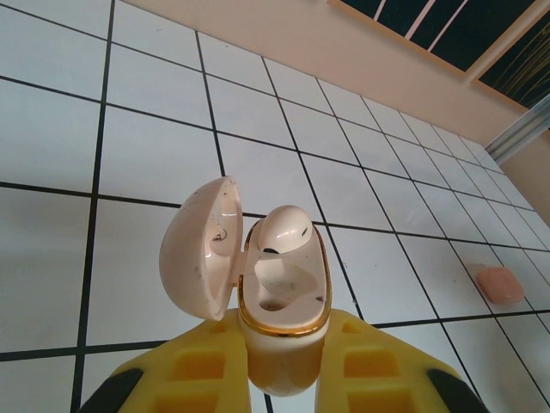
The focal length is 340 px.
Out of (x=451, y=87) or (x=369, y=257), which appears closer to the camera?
(x=369, y=257)

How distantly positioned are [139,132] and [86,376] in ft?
0.618

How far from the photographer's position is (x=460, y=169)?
2.012 ft

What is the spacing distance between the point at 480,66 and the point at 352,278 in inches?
21.32

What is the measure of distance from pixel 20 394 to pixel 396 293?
0.281 m

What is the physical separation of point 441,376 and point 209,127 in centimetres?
30.5

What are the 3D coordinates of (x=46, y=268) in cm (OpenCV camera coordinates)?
(-12.4, 3.3, 18.4)

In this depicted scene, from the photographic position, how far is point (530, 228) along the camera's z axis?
1.988 ft

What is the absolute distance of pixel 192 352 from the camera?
70 millimetres

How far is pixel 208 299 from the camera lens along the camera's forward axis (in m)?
0.073

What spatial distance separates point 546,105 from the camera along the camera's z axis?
28.49 inches

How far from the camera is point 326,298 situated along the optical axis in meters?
0.079

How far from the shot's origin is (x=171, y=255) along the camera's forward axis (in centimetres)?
7.6

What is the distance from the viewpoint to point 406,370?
64 millimetres

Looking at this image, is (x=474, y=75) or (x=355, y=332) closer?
(x=355, y=332)

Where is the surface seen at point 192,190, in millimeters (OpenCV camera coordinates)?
(-64, -14, 271)

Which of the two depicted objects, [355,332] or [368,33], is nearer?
[355,332]
